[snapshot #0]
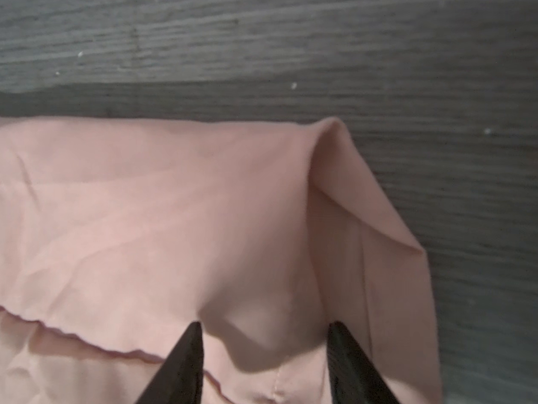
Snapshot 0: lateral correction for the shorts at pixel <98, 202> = Left: 0.059 m.
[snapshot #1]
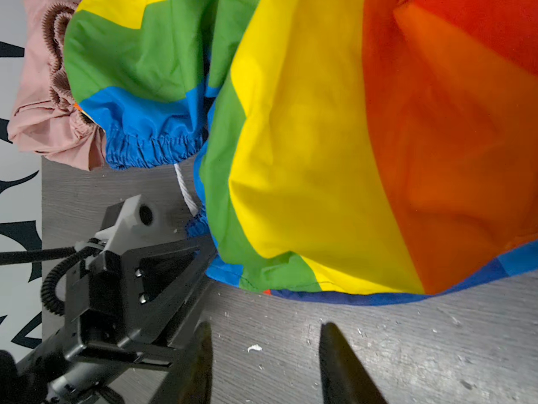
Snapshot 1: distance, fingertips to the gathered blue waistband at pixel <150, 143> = 0.181 m.
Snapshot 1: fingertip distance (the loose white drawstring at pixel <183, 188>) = 0.232 m.
